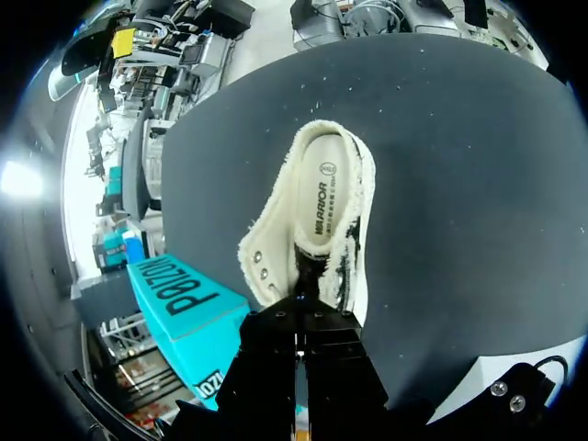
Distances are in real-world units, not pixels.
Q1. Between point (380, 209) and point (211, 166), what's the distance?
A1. ~11.5 inches

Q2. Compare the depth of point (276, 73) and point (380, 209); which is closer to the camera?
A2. point (380, 209)

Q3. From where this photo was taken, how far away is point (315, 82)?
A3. ~7.4 inches

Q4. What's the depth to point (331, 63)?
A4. ~6.8 inches

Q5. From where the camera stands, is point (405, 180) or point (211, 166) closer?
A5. point (405, 180)

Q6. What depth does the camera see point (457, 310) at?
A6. ~5.6 inches

